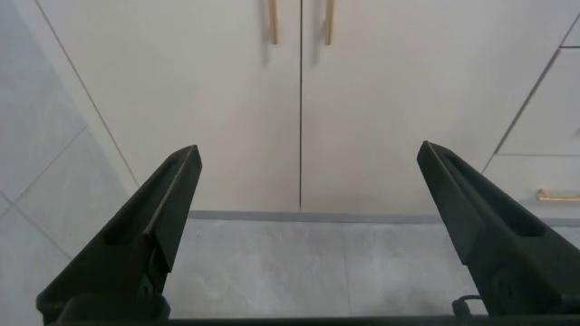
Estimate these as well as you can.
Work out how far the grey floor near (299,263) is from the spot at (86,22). Just about 0.66 metres.
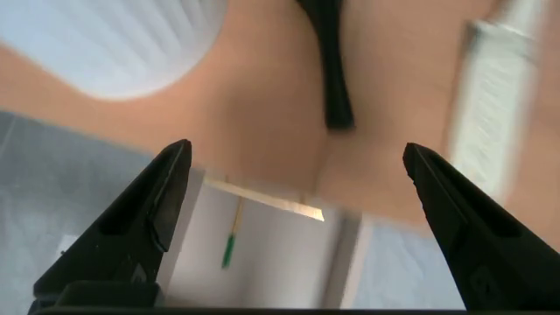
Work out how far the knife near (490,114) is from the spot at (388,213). Just about 0.11 metres.
